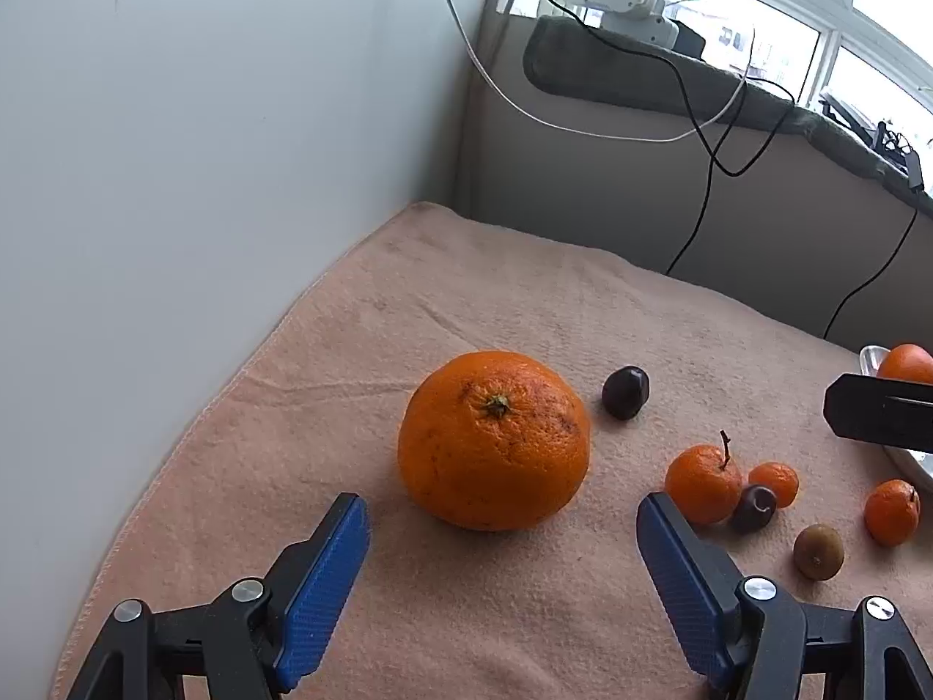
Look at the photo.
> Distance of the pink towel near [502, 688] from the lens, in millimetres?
124 millimetres
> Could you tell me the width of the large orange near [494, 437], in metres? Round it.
0.07 metres
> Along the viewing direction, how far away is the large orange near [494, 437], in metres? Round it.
0.15 metres
